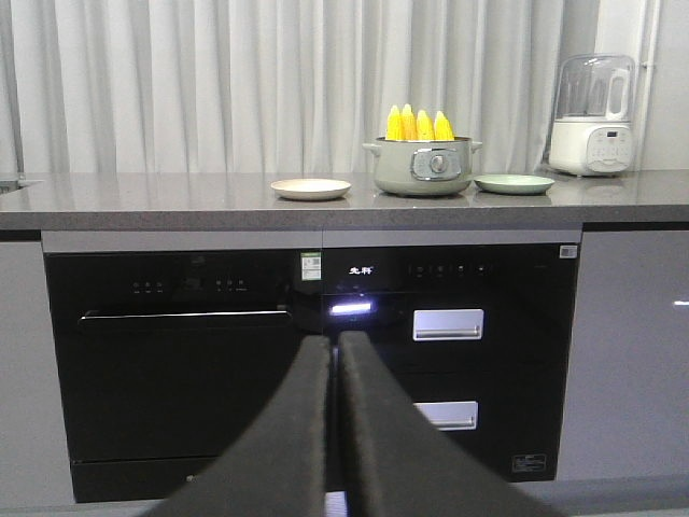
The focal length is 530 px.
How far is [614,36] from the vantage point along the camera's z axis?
1.724 meters

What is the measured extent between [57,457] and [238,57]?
3.855ft

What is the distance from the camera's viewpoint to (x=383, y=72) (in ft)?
5.515

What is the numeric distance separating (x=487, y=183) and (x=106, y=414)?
103.6 cm

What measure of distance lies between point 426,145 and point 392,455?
1.176m

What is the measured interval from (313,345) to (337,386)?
1.0 centimetres

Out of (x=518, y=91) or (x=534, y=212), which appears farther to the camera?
(x=518, y=91)

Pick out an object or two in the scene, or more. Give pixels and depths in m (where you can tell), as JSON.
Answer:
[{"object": "pale green plate", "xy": [514, 183], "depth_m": 1.282}, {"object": "cream plate", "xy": [310, 189]}, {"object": "grey-green pot", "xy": [420, 166], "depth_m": 1.210}]

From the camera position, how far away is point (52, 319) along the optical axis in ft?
3.727

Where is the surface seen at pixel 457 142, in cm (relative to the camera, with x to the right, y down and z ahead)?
(28.2, -21.0, 122.6)

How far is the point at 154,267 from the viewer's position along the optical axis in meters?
1.136

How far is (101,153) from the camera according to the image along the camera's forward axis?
67.51 inches

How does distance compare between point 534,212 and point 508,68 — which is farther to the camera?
point 508,68

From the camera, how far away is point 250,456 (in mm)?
71

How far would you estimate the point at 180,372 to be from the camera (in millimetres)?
1188

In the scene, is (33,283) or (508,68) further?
(508,68)

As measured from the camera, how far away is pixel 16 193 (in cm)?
131.9

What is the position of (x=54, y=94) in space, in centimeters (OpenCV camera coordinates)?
(-86.4, -43.3, 166.1)
